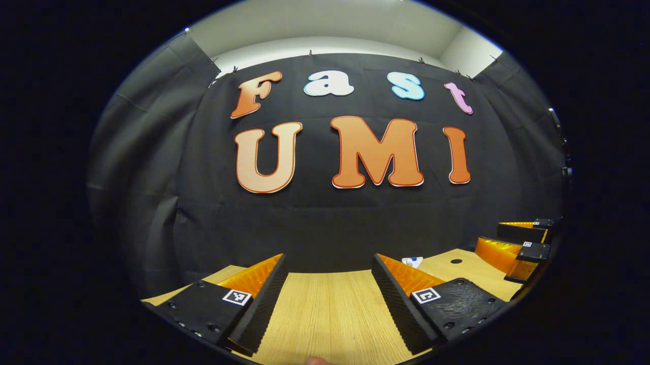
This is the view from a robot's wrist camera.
Query: Let me know whether the spot at pixel [430, 162] is farther from the camera than 120 centimeters. Answer yes or no.
Result: no
Query: From the viewpoint of this shot, is the spot at pixel [326, 295] under 55 centimeters away? Answer yes or no.
Result: yes
Query: How far into the scene is the spot at pixel [256, 181], counting from the camera? Round it.
Result: About 57 centimeters.
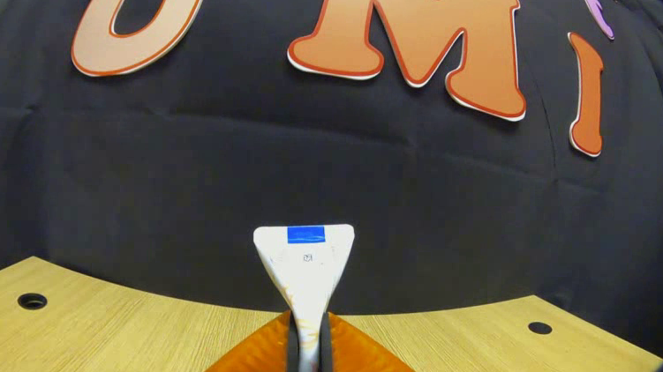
Query: Let me know whether the spot at pixel [476, 174] is farther from the camera than 28 centimeters. Answer yes or no.
Result: yes
Query: From the viewpoint of this shot, is the spot at pixel [82, 227] under 20 centimeters away? Answer yes or no.
Result: no
Query: How far into the scene is the spot at pixel [131, 78], counting from the camera? Round it.
Result: About 31 centimeters.
